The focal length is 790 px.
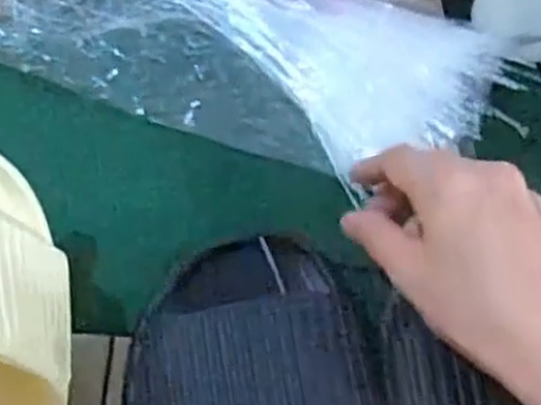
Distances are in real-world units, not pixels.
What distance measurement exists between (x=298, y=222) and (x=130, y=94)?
0.407 feet

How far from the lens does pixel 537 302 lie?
302 mm

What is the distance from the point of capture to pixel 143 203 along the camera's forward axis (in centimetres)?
42.5

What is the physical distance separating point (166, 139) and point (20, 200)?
0.101 metres

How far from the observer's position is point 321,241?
0.421m

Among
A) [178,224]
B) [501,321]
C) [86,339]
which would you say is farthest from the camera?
[178,224]

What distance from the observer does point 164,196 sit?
16.94 inches

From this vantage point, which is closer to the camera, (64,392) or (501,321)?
(501,321)

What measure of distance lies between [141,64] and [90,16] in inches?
1.98

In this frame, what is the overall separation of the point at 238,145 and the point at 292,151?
31 millimetres

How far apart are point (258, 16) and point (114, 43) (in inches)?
3.51

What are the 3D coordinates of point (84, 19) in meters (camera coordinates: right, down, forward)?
(-0.116, -0.114, 0.481)

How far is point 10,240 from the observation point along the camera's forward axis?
336 mm

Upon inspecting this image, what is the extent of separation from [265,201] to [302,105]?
6.2 cm

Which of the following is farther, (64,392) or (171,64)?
(171,64)

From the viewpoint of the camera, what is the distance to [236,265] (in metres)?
0.395

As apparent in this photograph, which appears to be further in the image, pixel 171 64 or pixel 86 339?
pixel 171 64

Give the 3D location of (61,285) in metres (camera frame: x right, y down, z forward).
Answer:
(-0.096, 0.038, 0.357)

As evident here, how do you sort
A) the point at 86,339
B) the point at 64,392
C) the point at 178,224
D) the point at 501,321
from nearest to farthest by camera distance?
1. the point at 501,321
2. the point at 64,392
3. the point at 86,339
4. the point at 178,224

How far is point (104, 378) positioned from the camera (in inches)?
15.03

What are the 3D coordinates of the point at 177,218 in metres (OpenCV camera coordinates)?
(-0.051, 0.009, 0.426)

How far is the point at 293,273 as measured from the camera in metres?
0.391

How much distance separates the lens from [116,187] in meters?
0.425
